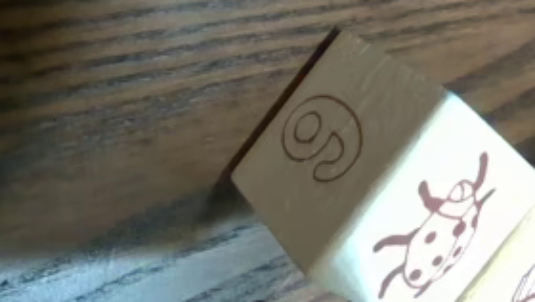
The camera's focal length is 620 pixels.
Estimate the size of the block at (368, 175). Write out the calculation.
Physical span ≈ 4.0 cm
Edges: (278, 103), (482, 266)
Span in pixels = √((482 − 278)² + (266 − 103)²) = 261 px
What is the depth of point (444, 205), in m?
0.086
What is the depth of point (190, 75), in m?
0.093
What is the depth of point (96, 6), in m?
0.083
